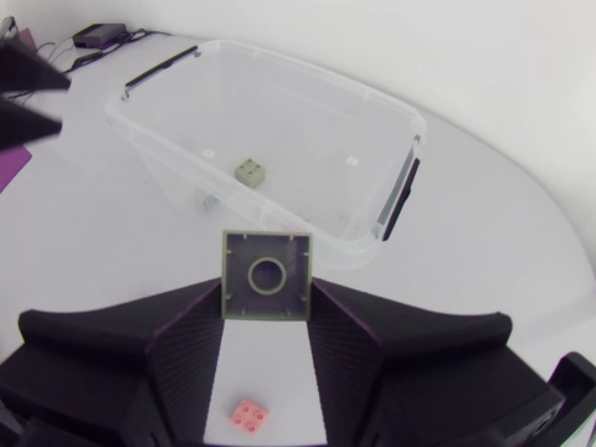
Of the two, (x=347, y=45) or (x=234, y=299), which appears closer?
(x=234, y=299)

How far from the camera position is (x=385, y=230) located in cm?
19.2

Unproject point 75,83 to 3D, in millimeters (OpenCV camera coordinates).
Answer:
(-609, -385, 527)

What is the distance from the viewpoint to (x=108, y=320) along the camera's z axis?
45mm

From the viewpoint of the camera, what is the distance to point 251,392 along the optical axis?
0.861ft

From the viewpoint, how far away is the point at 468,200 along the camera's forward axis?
0.441 metres

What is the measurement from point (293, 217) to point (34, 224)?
455 mm

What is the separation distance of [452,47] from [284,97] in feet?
1.350

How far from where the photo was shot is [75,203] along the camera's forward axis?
0.348m

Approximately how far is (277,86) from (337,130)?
3.54 inches

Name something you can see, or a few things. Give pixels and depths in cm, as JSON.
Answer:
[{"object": "pale green brick", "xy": [265, 273], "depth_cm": 9.8}]

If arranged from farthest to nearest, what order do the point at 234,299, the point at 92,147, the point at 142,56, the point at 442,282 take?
the point at 142,56, the point at 92,147, the point at 442,282, the point at 234,299

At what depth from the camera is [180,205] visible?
366 mm

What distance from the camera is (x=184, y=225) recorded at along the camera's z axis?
35.6 cm

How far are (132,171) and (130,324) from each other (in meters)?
0.428

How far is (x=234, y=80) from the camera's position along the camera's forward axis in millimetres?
329

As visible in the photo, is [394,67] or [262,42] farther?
[262,42]

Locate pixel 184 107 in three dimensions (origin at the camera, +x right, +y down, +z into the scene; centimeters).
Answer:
(-14.4, -14.9, 32.0)
